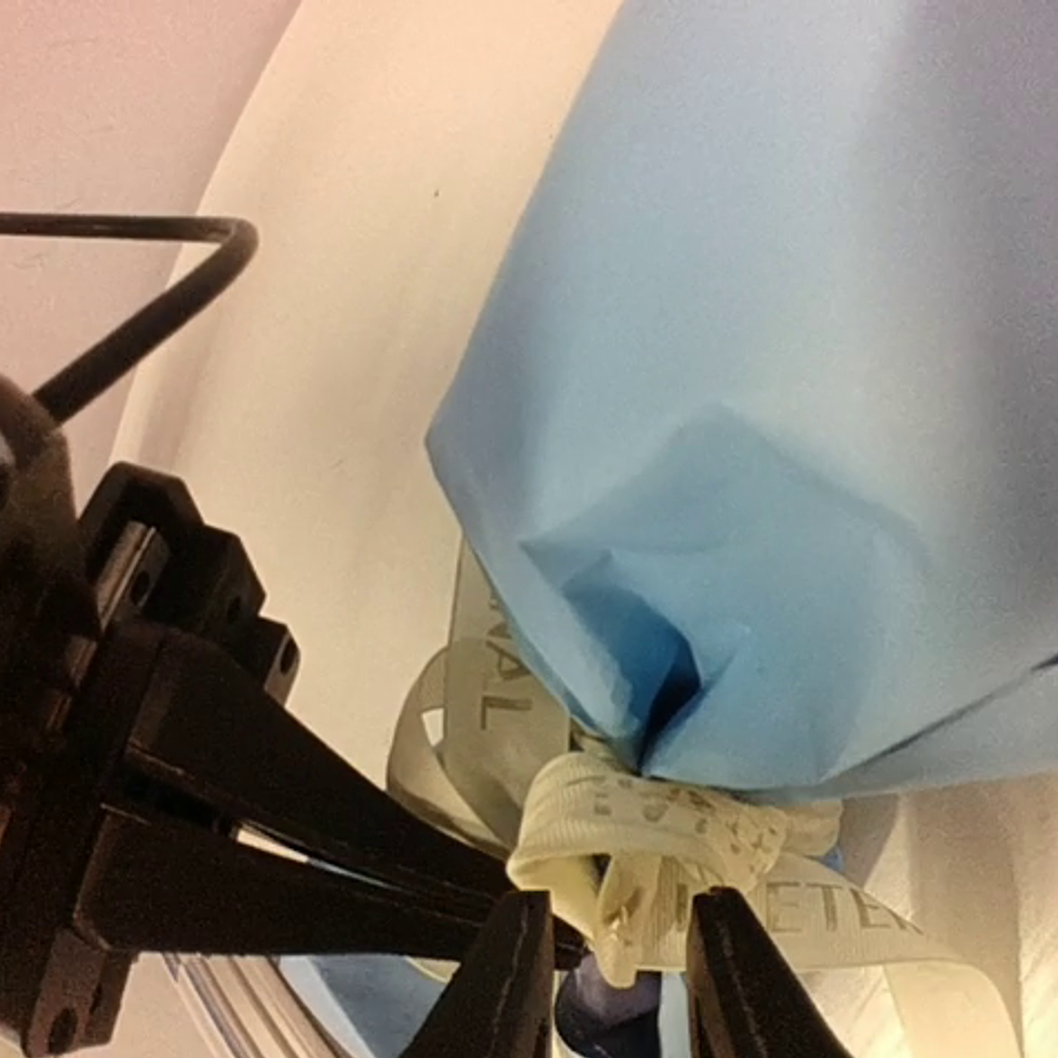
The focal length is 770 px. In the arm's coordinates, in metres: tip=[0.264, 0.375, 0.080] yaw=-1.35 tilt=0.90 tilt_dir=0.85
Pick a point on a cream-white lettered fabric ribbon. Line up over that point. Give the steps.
Cream-white lettered fabric ribbon: pixel (620, 845)
Spot straight below the gripper: (651, 912)
Error right in the picture ~ -0.001 m
Error up in the picture ~ 0.010 m
Picture right, in the arm's axes = (cos(yaw), sin(yaw)) = (cos(-1.35), sin(-1.35)) = (0.219, -0.976)
Picture up, in the arm's axes = (-sin(yaw), cos(yaw)) = (0.976, 0.219)
Move = error right * picture right + error up * picture up = -0.001 * (0.219, -0.976) + 0.010 * (0.976, 0.219) = (0.010, 0.003) m
Target = tip + move = (0.264, 0.375) + (0.010, 0.003) = (0.274, 0.378) m
Distance to move = sqrt(0.010**2 + 0.003**2) = 0.010 m
Lined up before moving (within 0.02 m)? 0.010 < 0.02, so yes
